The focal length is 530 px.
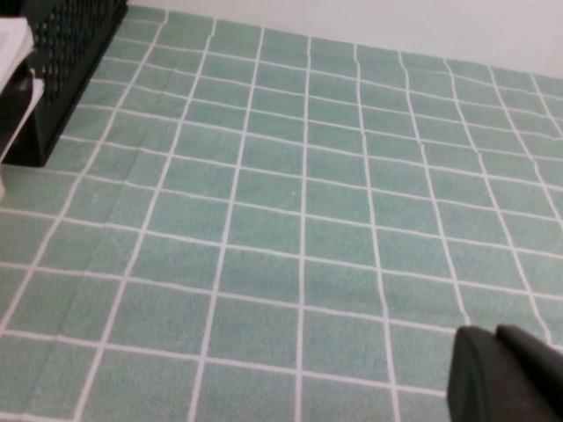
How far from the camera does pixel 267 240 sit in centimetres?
32.6

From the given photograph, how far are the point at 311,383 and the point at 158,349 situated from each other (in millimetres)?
76

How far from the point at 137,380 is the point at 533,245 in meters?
0.278

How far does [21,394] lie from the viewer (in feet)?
0.750

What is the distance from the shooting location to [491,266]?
1.138 feet

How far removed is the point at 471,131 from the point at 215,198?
0.252m

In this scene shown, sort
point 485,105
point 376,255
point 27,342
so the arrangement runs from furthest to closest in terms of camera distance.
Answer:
point 485,105 → point 376,255 → point 27,342

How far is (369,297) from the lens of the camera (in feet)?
1.012

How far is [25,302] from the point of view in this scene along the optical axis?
26.0 cm

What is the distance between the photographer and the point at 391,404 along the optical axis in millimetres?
261

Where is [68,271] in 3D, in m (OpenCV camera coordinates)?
(-0.107, 0.028, 0.278)

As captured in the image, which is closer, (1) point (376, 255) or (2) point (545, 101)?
(1) point (376, 255)

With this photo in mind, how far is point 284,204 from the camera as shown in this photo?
1.158ft

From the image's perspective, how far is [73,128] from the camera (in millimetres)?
365

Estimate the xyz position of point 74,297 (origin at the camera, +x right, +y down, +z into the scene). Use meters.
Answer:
(-0.100, 0.040, 0.267)

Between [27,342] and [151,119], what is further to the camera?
[151,119]

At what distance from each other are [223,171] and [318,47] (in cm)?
22.9
